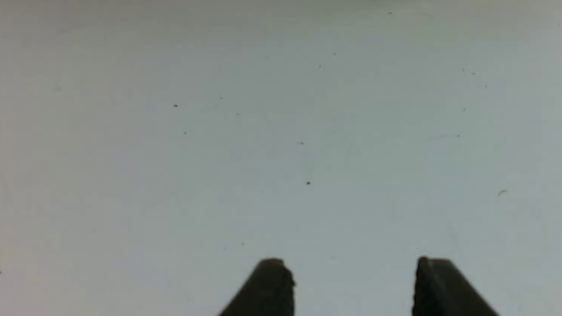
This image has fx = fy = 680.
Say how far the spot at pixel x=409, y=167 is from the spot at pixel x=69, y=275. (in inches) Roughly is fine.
Around 5 in.

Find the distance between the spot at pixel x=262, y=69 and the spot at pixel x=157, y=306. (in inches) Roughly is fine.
About 4 in apart.

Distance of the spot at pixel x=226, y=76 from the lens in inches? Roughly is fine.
Roughly 11 in from the viewpoint.

